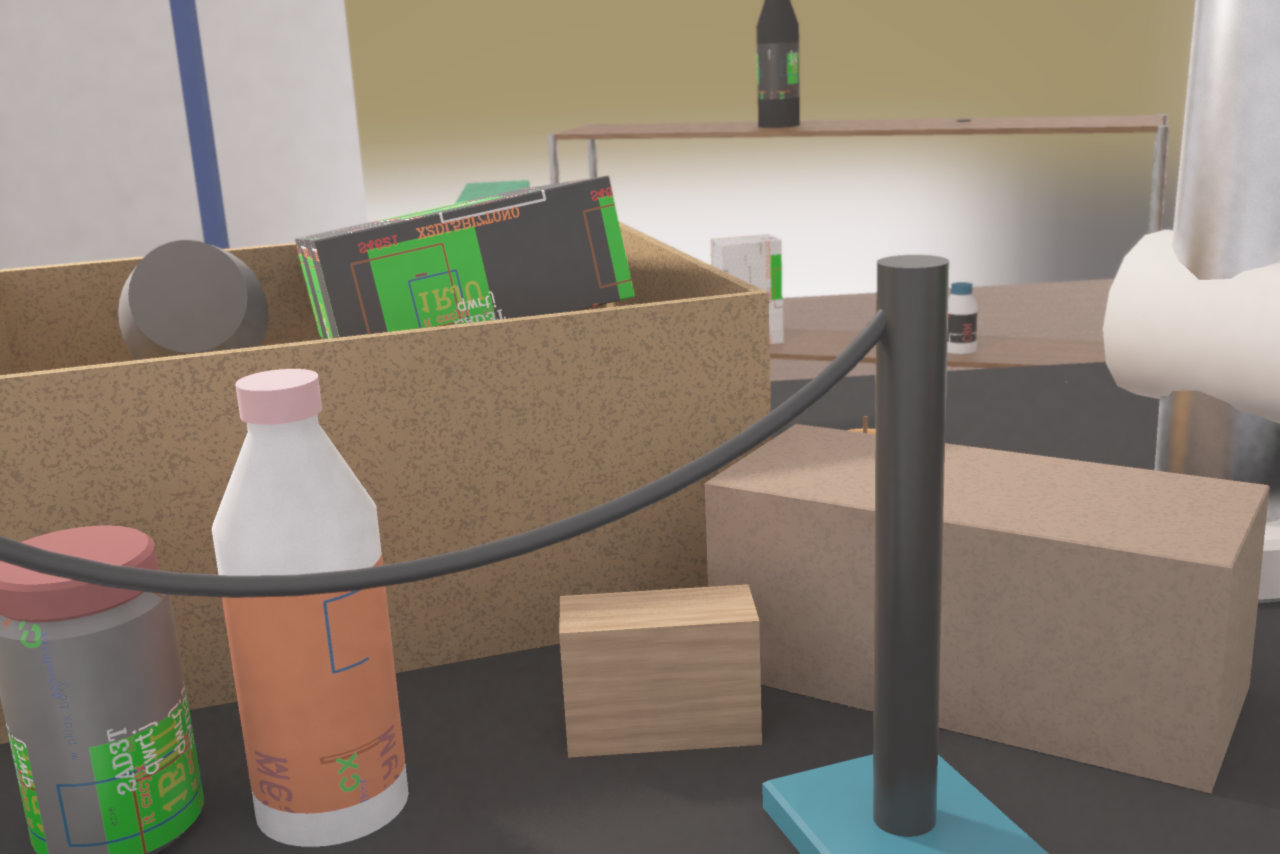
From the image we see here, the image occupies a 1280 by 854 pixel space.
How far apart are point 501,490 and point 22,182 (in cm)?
388.1

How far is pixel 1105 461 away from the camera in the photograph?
2.983ft

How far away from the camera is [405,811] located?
54.9 centimetres

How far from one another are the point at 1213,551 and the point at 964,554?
9.6cm

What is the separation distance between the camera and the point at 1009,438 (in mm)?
965

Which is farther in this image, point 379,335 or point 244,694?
point 379,335

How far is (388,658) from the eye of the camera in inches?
21.00

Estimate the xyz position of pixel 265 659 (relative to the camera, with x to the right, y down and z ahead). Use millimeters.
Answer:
(-141, 87, 506)

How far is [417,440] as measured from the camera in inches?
25.01

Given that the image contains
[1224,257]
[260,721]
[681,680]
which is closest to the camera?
[260,721]

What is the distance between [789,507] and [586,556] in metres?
0.126

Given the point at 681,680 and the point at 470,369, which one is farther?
the point at 470,369

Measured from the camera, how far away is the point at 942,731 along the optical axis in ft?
1.931

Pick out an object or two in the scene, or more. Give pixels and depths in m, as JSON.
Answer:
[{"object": "bottle", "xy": [310, 643], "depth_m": 0.503}, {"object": "jar", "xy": [96, 703], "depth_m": 0.495}]

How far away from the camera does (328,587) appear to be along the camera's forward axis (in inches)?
15.64

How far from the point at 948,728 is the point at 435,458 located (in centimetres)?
26.5

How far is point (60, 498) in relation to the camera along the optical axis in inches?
23.39

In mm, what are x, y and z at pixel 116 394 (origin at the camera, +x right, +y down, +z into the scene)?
(-229, -14, 589)
